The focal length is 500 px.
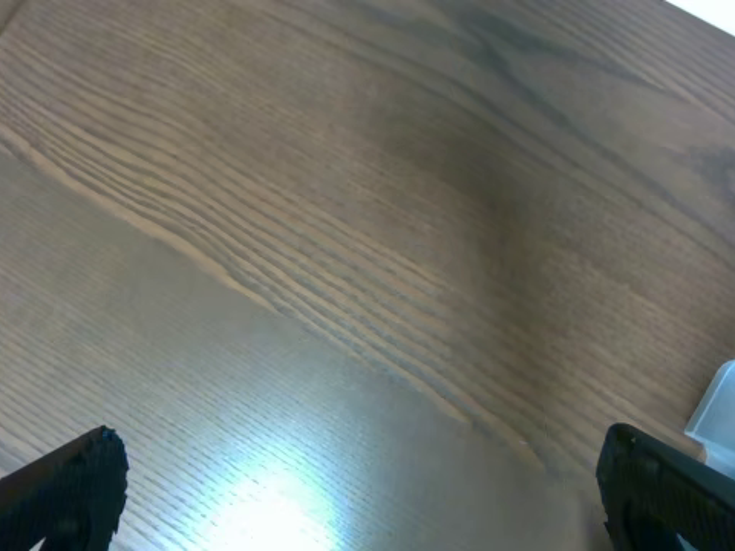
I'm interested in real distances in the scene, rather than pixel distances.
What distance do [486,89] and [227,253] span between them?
22.8 cm

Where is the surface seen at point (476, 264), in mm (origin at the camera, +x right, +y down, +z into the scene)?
(78, -8, 361)

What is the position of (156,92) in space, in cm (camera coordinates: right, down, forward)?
(-16.0, -13.9, 37.2)

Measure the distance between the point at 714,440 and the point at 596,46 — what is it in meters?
0.292

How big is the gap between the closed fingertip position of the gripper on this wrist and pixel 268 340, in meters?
0.266

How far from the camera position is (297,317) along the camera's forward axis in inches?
13.96

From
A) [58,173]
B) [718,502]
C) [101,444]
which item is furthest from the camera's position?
[58,173]

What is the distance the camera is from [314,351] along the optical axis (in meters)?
0.352

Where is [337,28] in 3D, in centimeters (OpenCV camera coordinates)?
(-2.3, -18.9, 37.9)

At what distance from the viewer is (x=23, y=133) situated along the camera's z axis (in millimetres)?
367

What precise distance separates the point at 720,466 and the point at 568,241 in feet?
0.580

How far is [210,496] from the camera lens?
1.117 ft

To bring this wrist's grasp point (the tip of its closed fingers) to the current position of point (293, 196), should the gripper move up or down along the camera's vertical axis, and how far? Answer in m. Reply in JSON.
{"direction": "up", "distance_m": 0.092}

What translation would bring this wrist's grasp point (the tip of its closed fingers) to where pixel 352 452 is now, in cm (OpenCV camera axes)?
(-0.6, 8.9, 25.0)

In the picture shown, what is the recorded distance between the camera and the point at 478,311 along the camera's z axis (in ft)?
1.171

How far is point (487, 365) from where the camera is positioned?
1.158 ft

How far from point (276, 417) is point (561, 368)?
0.667ft

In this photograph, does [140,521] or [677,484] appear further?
[140,521]

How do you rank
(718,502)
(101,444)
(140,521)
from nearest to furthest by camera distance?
(718,502), (101,444), (140,521)

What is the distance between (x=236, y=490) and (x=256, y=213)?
0.196 meters

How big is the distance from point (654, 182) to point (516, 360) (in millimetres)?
166

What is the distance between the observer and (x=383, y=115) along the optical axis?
0.372 m

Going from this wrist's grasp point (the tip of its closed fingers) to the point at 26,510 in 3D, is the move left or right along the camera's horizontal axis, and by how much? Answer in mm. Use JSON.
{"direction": "left", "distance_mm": 45}

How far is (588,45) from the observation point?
38.0 cm

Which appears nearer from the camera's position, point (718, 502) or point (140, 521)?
point (718, 502)

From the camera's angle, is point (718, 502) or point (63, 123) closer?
point (718, 502)

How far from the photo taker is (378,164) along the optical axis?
0.368 m
